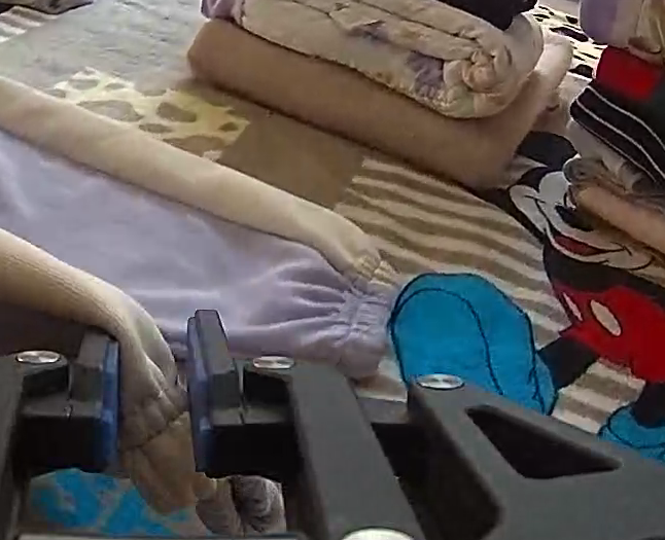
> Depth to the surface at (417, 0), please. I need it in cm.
48 cm
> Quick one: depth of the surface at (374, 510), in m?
0.07 m
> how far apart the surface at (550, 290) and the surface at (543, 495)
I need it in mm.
357 mm
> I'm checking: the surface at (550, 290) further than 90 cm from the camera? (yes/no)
no
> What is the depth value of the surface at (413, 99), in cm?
50 cm
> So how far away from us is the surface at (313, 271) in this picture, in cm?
36 cm
